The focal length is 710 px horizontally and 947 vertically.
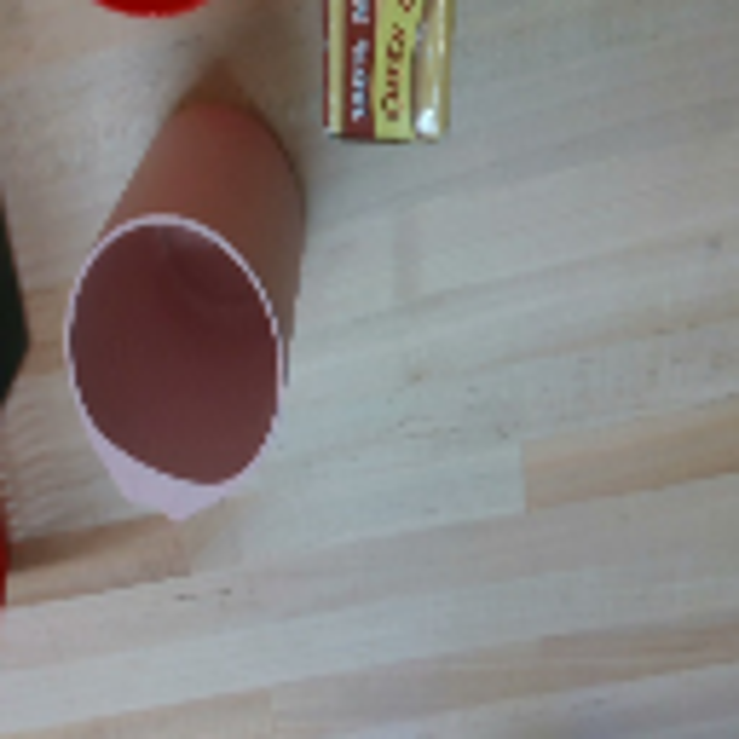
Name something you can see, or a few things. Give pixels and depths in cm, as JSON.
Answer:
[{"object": "snack bar", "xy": [389, 72], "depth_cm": 18.6}]

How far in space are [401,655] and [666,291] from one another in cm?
20.6

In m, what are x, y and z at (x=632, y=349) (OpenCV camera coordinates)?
(0.124, -0.007, 0.340)

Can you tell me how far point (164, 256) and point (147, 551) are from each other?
0.14 metres

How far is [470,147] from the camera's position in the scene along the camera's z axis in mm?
307

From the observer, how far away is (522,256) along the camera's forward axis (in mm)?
324

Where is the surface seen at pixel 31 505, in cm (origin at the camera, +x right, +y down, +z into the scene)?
(-17.6, 5.3, 37.3)

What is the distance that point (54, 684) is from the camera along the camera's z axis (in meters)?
0.42

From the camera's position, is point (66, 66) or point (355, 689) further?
point (355, 689)

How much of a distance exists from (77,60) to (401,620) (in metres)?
0.26

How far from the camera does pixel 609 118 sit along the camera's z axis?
30.3 cm

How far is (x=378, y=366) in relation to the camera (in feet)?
1.13

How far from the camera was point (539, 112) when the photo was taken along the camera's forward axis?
0.30m

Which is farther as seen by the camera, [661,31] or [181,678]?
[181,678]

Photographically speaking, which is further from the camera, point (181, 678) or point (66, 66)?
point (181, 678)

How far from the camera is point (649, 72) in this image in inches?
11.65

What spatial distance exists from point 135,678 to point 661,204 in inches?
13.30

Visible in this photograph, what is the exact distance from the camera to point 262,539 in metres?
0.38
